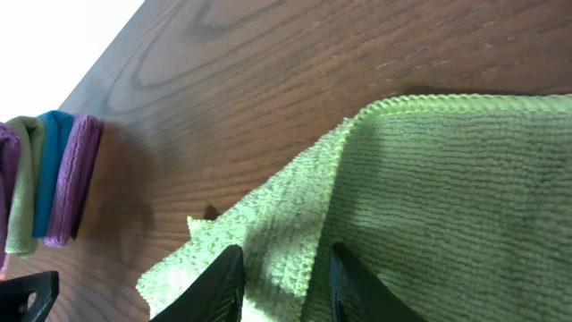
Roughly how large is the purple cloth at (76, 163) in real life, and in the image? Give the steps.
Real size ~ 14.3 cm
Endpoints: (57, 246), (88, 116)
Apparent size = sqrt((88 - 57)**2 + (246 - 116)**2) = 134 px
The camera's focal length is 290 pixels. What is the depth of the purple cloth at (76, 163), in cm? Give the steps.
Depth = focal length * real size / apparent size = 290 * 14.3 / 134 = 30.9 cm
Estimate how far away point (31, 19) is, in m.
0.378
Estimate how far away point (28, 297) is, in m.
0.179
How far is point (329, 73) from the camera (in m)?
0.119
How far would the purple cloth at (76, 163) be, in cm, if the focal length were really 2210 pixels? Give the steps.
Depth = focal length * real size / apparent size = 2210 * 14.3 / 134 = 235.8 cm
